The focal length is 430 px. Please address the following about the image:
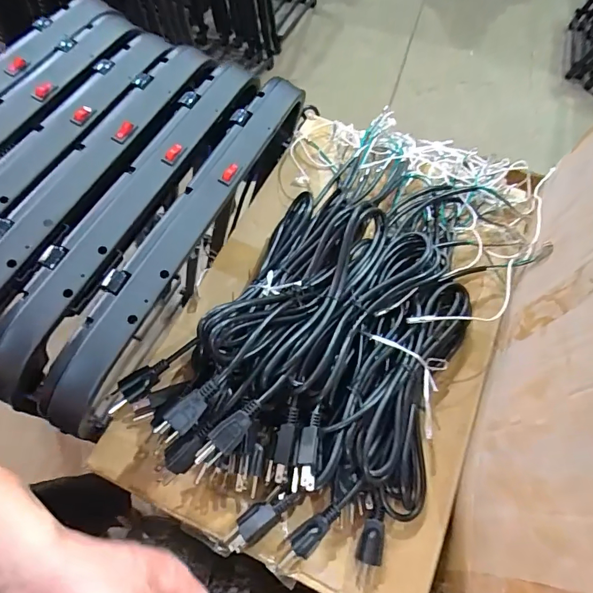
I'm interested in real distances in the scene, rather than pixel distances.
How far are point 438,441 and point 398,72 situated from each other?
1960 mm

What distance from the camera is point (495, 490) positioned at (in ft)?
1.186

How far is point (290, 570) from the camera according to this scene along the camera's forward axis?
0.380 m

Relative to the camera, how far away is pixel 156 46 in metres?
0.540

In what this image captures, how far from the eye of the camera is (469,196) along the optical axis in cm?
55.9

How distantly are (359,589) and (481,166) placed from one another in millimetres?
513

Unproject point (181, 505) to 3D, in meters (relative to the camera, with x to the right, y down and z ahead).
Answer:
(-0.109, 0.197, 0.403)

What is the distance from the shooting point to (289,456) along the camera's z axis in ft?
1.269

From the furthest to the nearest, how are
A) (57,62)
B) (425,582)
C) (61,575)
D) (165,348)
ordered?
(57,62) > (165,348) > (425,582) > (61,575)

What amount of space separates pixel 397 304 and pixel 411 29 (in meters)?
1.975

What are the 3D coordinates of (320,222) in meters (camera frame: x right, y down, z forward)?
(0.028, -0.084, 0.486)

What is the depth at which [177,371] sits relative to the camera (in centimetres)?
46.2

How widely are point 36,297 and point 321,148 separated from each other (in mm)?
410

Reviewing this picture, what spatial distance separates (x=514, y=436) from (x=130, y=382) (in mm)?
358

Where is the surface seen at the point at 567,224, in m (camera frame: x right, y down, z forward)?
(0.281, -0.075, 0.442)

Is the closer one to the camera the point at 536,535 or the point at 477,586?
the point at 536,535

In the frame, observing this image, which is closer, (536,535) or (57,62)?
(536,535)

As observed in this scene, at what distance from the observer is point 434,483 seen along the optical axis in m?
0.423

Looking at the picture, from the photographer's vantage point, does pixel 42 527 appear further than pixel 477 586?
No

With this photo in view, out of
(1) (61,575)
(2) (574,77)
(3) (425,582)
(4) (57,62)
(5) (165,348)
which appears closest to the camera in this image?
(1) (61,575)

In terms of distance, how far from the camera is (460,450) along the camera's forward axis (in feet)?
1.428

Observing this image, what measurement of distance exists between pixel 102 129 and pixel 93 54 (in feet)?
0.504

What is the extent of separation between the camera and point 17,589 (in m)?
0.285
